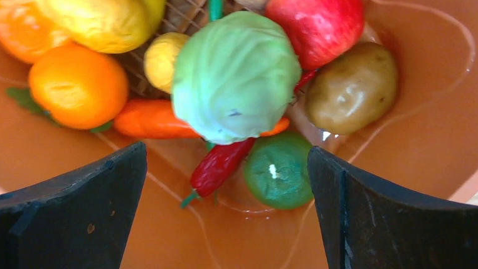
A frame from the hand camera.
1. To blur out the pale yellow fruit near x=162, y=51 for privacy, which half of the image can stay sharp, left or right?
right
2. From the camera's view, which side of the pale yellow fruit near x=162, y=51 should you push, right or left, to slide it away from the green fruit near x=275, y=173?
right
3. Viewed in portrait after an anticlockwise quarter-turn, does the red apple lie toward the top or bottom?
top
